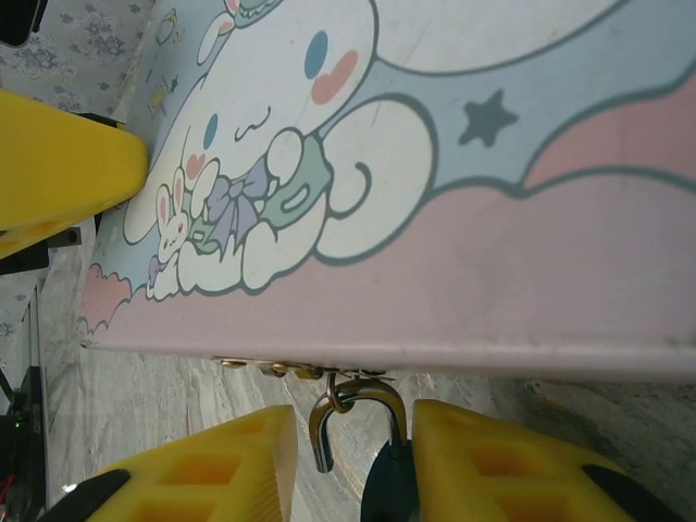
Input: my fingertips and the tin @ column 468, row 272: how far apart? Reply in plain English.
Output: It's 68 mm.
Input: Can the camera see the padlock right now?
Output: yes
